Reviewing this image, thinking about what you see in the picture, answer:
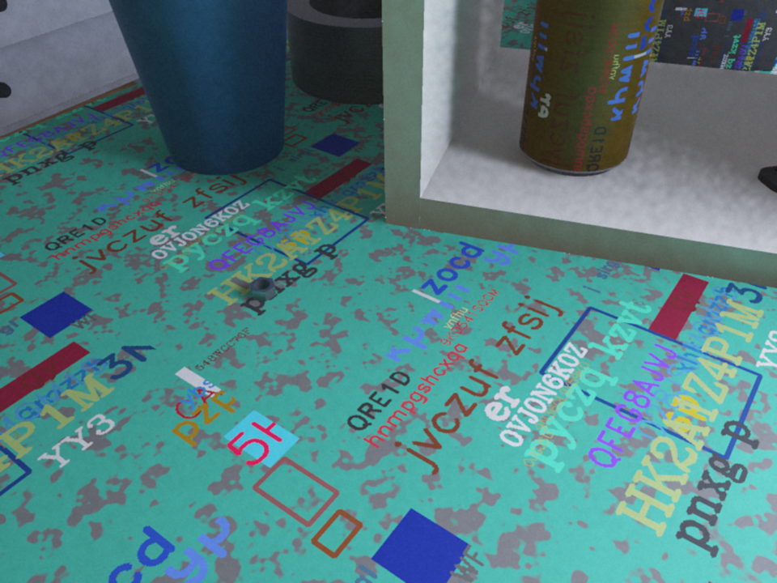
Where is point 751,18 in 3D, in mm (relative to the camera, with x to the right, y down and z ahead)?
(238, -179, 445)

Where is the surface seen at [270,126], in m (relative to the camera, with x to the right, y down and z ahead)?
(-0.063, -0.088, 0.361)

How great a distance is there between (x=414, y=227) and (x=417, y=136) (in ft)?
0.156

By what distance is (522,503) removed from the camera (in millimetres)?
208

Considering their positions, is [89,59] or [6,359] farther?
[89,59]

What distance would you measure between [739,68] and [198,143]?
1.200ft

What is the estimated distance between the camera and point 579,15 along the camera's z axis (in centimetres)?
27.7

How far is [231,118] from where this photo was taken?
34.2cm

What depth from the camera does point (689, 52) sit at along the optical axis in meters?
0.463

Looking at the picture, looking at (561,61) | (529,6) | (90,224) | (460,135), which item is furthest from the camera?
(529,6)

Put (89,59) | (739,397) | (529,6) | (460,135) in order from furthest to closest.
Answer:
(89,59) → (529,6) → (460,135) → (739,397)

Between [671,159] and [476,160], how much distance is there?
3.80 inches

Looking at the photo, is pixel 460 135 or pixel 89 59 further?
pixel 89 59

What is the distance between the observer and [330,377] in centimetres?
24.9

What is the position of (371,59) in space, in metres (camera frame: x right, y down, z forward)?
(-0.010, -0.141, 0.413)

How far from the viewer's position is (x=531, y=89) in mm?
315

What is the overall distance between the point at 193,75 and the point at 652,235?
222 millimetres

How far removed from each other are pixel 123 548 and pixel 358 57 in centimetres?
31.0

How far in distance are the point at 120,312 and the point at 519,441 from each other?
0.167m

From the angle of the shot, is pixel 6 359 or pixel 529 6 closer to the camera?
pixel 6 359

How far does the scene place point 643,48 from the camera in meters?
0.288

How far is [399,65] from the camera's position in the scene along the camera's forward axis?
276 millimetres

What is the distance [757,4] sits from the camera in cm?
43.9
